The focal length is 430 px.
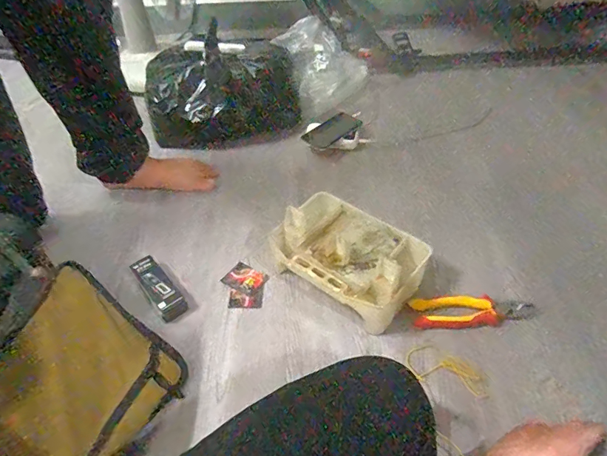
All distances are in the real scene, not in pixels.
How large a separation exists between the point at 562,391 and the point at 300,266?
421 mm

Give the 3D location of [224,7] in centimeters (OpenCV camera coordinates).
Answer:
(-27.0, -75.2, 145.8)

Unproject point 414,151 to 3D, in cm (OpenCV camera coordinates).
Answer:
(26.6, -18.4, 102.3)

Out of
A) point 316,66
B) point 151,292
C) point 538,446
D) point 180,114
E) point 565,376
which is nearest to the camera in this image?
point 538,446

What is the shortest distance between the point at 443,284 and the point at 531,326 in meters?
0.151

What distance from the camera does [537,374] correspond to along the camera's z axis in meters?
0.630

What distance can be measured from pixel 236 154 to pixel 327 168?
0.720 feet

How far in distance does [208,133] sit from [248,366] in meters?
0.576

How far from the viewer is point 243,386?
25.77 inches

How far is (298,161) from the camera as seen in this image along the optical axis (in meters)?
1.014

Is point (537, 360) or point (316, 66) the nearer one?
point (537, 360)

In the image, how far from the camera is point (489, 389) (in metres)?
0.621

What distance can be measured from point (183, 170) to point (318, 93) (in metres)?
0.413

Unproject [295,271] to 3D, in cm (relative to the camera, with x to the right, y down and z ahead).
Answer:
(-1.3, 6.9, 68.1)

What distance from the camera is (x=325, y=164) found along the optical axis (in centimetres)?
101.3

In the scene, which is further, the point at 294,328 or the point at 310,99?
the point at 310,99

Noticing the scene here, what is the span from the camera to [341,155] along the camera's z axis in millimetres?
1025

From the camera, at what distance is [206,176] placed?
0.971 meters

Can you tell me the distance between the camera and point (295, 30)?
121.9 cm

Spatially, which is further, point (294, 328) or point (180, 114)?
point (180, 114)

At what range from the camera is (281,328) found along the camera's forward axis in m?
0.710

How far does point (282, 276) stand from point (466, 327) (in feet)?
1.042

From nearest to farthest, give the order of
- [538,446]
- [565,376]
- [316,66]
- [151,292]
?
[538,446] → [565,376] → [151,292] → [316,66]
